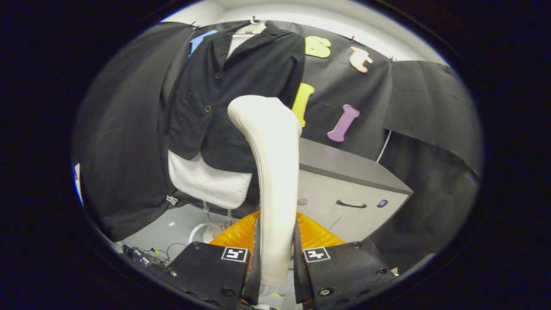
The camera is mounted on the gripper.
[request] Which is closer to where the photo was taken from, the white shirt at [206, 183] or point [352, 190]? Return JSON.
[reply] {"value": "point [352, 190]"}
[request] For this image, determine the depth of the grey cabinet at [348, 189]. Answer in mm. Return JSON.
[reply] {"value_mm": 352}
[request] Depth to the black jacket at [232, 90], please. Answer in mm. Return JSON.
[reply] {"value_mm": 358}
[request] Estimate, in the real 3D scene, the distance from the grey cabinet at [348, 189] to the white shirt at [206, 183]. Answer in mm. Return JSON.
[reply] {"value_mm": 475}
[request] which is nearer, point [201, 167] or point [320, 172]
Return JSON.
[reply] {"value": "point [320, 172]"}
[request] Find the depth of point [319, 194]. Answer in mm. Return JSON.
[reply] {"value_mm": 368}
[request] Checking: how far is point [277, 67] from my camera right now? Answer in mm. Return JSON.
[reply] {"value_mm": 344}
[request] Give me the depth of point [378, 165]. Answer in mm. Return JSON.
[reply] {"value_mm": 573}
